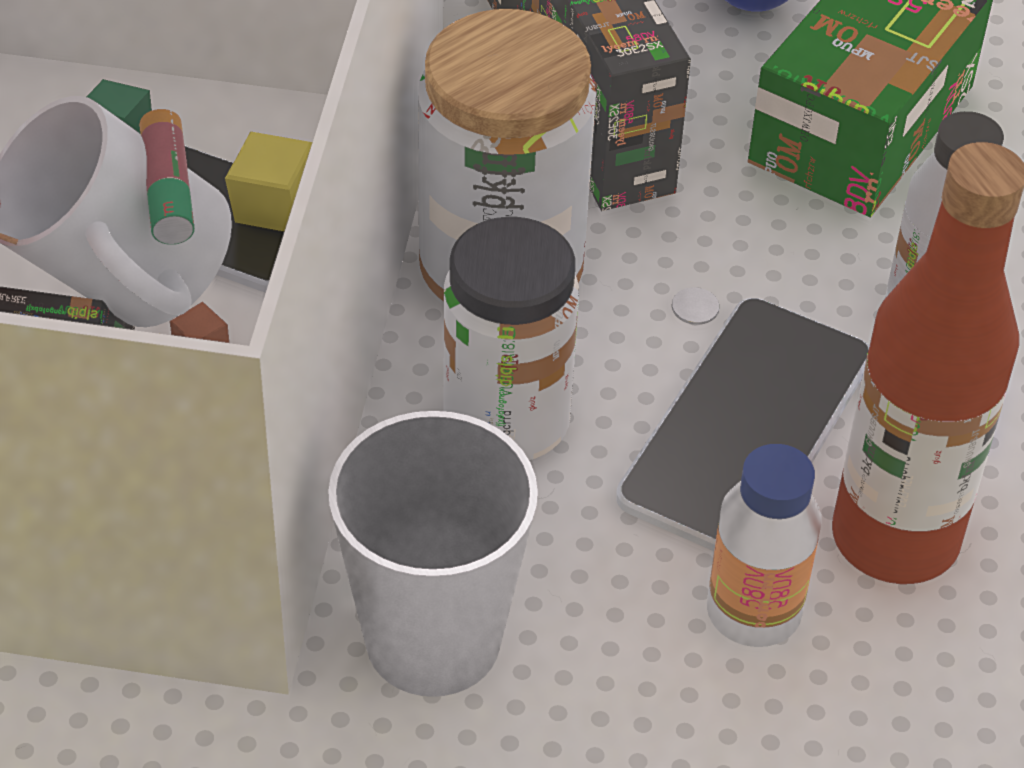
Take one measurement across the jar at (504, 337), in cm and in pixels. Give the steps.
Actual size ≈ 5.9 cm
Endpoints: (444, 337), (575, 338)
Size in pixels = √((575 − 444)² + (338 − 337)²) = 131 px
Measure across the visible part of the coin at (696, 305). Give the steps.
Actual size ≈ 2.3 cm
Endpoints: (672, 302), (718, 309)
Size in pixels = √((718 − 672)² + (309 − 302)²) = 47 px
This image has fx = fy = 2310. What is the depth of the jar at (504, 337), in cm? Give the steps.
Depth = focal length × actual size / size in pixels = 2310 × 5.9 / 131 = 104.0 cm
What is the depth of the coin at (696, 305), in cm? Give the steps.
Depth = focal length × actual size / size in pixels = 2310 × 2.3 / 47 = 113.0 cm
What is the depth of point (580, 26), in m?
1.153
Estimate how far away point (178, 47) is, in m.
1.236
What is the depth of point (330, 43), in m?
1.217
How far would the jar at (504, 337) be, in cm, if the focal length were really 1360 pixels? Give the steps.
Depth = focal length × actual size / size in pixels = 1360 × 5.9 / 131 = 61.3 cm
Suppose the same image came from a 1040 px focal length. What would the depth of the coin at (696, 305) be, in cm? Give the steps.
Depth = focal length × actual size / size in pixels = 1040 × 2.3 / 47 = 50.9 cm
